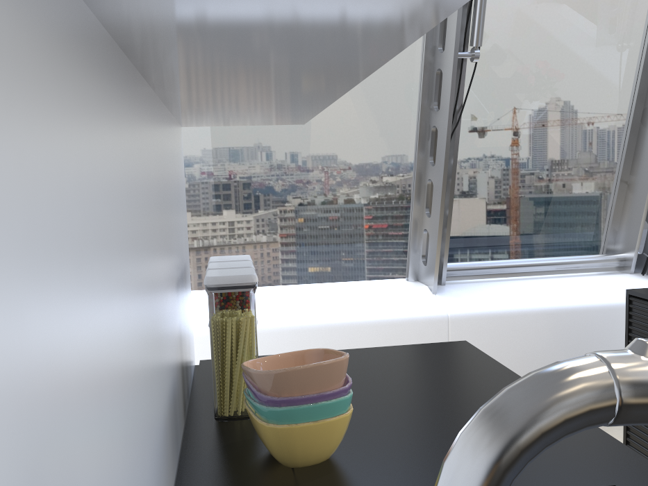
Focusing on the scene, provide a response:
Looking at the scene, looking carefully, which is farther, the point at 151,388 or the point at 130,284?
the point at 151,388

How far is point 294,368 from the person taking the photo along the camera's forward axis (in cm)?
102

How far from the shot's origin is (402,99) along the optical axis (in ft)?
11.0

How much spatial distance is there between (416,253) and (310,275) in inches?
25.2

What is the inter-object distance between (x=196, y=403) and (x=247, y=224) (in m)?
2.10

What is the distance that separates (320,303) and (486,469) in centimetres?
309

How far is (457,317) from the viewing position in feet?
10.8

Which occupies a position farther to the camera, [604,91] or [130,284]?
[604,91]

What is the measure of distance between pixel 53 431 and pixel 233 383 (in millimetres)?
940

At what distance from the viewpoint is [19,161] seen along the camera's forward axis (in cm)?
34

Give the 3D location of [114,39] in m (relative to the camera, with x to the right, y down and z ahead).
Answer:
(-0.23, -0.22, 0.66)

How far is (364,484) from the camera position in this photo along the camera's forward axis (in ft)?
3.35

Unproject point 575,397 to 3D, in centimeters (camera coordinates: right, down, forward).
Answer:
(11, 7, 27)

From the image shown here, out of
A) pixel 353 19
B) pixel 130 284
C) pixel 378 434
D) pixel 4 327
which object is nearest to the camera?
pixel 4 327

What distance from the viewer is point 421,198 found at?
354 cm

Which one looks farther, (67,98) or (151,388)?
(151,388)

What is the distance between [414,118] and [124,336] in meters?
2.94

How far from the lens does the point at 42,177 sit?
381mm

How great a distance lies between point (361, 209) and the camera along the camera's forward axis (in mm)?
3539

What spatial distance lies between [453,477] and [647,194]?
3757 millimetres

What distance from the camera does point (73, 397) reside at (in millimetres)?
429

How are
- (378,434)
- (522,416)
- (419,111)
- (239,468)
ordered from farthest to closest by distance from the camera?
(419,111) → (378,434) → (239,468) → (522,416)

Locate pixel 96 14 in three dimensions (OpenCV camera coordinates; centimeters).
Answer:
(-21, -21, 57)
